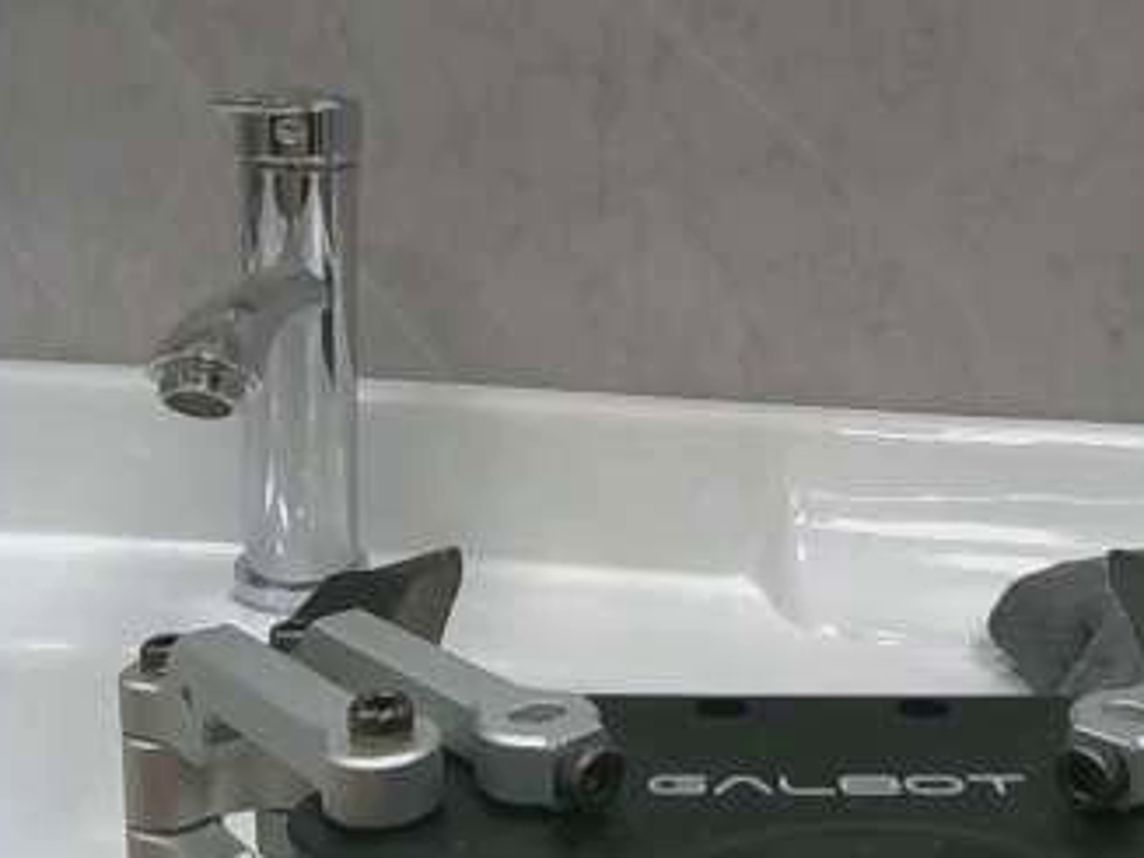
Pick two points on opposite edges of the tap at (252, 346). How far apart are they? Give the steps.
Physical span ≈ 18.7 cm
Opposite edges: (249, 96), (257, 604)
Apparent span = sqrt((257 - 249)^2 + (604 - 96)^2) = 508 px
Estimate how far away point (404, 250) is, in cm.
56.5
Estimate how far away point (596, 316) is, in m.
0.570
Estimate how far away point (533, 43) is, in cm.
55.5
